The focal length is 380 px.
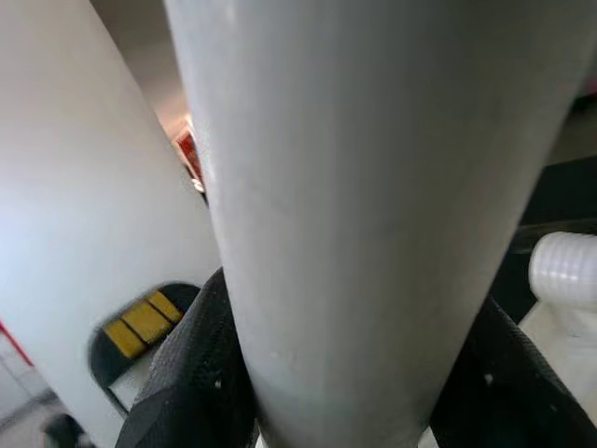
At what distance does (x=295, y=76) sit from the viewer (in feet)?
0.13

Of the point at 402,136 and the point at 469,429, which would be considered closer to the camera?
the point at 402,136

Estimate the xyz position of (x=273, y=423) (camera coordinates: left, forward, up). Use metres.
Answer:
(0.004, 0.064, -0.035)

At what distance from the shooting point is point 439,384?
61mm

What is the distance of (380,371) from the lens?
5.3 cm

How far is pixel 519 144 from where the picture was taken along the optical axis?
0.04 meters

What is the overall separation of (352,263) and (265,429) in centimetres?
4.0

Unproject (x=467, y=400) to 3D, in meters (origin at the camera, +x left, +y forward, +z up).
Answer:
(-0.028, 0.062, -0.030)

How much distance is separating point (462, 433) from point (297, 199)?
0.165 feet

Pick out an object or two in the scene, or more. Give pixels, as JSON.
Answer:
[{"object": "leg", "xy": [354, 206]}]

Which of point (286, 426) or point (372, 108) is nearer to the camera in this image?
point (372, 108)

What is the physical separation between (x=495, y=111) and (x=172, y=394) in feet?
0.19

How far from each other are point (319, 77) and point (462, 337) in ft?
0.14

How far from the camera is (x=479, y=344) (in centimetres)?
6.2

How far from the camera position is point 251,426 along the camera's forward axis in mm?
67

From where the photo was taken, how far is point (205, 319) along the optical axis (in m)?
0.07

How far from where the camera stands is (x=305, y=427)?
0.06m
